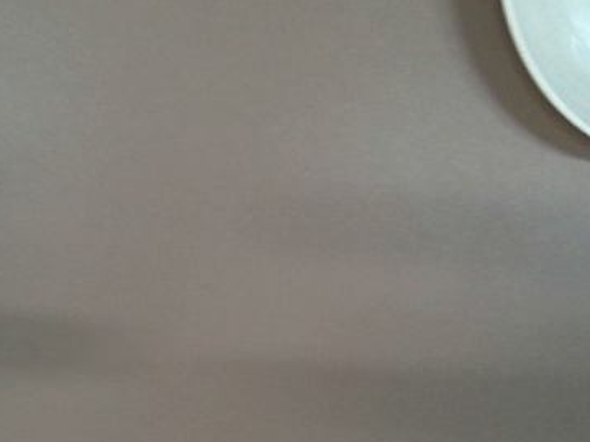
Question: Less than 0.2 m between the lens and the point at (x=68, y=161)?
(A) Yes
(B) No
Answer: B

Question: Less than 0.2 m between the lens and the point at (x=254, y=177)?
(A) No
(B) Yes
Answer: A

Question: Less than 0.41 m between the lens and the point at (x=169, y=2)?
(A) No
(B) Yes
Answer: B

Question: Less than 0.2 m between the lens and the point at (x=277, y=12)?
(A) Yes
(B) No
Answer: B

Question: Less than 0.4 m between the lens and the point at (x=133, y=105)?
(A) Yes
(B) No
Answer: A

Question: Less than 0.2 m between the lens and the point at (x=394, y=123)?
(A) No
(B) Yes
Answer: A

